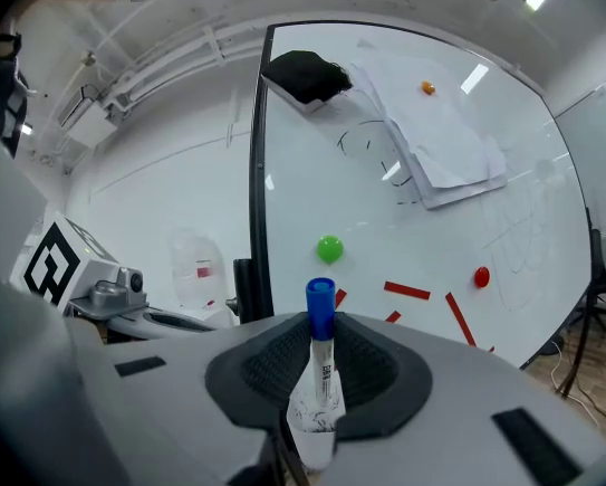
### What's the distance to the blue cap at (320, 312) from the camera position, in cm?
10.2 cm.

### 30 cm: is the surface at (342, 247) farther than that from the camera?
No.

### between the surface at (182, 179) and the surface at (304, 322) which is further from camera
The surface at (182, 179).

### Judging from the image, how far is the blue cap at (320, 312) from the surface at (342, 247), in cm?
9.1 cm.

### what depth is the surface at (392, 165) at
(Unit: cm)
18.6 cm.

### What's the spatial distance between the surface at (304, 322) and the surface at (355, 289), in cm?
10.0 cm.

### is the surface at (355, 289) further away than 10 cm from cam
Yes.

